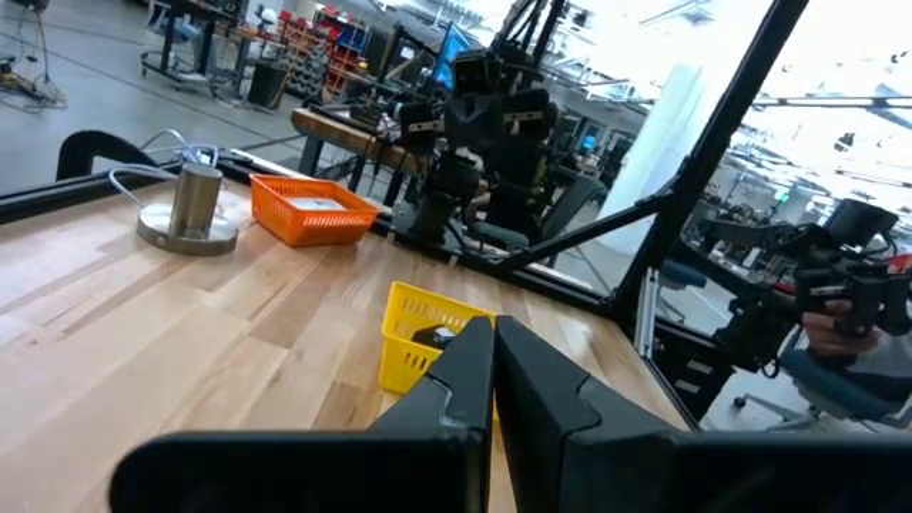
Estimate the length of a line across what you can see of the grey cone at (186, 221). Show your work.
True size ≈ 9.6 cm
Opposite edges: (186, 163), (186, 254)
Apparent size = 254 − 163 = 91 px
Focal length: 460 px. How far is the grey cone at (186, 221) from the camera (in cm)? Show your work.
Distance = focal length × true size ÷ apparent size = 460 × 9.6 ÷ 91 = 48.5 cm
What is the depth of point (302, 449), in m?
0.04
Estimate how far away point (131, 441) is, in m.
0.27
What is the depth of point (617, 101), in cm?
438.1
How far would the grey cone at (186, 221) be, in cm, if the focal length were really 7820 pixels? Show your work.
Distance = focal length × true size ÷ apparent size = 7820 × 9.6 ÷ 91 = 825.0 cm
